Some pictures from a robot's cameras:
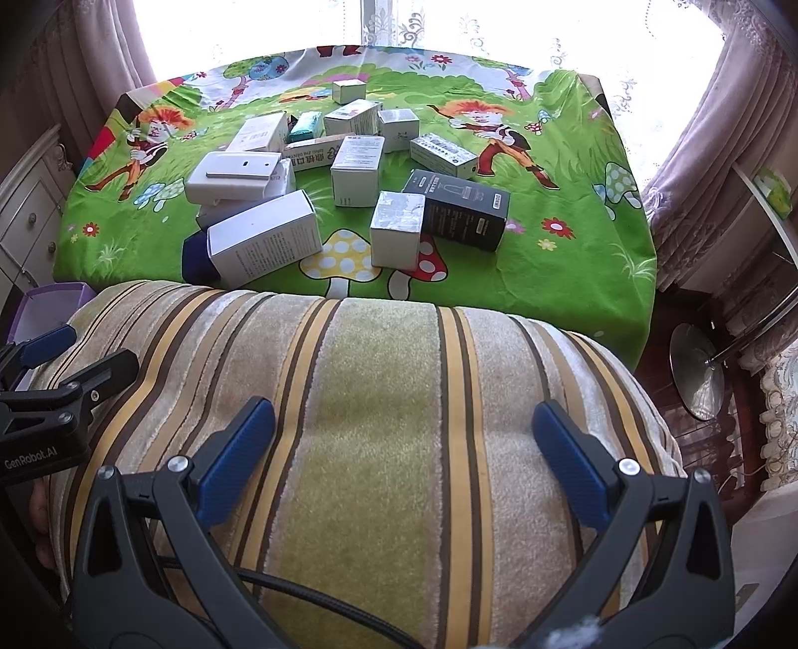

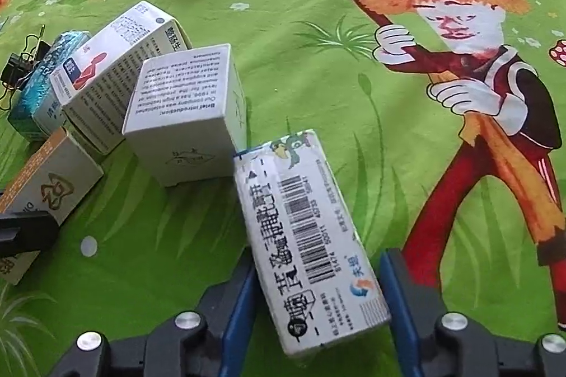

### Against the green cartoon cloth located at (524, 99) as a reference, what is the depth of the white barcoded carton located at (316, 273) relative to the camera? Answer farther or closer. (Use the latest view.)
Closer

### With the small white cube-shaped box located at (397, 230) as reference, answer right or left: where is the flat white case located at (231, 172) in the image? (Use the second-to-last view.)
Left

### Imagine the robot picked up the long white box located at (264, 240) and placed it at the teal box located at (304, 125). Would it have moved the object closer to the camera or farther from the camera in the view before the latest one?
Farther

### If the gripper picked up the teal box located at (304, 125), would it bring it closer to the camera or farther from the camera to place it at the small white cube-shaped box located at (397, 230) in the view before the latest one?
Closer

